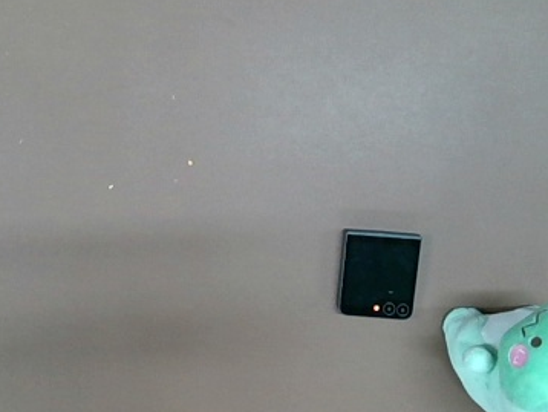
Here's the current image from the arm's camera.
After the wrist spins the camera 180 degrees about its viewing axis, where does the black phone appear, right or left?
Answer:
left
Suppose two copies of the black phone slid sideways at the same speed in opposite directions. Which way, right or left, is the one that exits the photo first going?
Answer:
right
